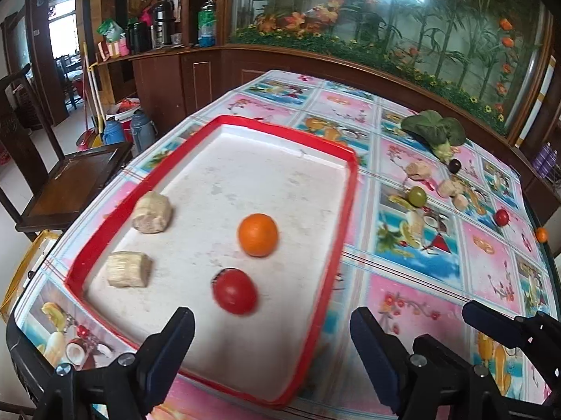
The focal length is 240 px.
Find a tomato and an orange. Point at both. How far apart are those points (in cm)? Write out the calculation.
Tomato: at (234, 291), depth: about 16.1 cm
Orange: at (258, 236), depth: about 19.0 cm
Offset across the image: about 4.1 cm
Depth offset = 19.0 - 16.1 = 2.9 cm
Total distance = sqrt(offset across the image^2 + depth offset^2) = sqrt(4.1^2 + 2.9^2) = 5.0 cm
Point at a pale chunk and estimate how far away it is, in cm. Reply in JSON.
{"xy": [151, 214], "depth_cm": 19.4}
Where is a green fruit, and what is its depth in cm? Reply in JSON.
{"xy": [418, 197], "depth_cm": 26.3}
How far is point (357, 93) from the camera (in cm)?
47.2
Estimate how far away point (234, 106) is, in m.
0.38
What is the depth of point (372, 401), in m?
0.14
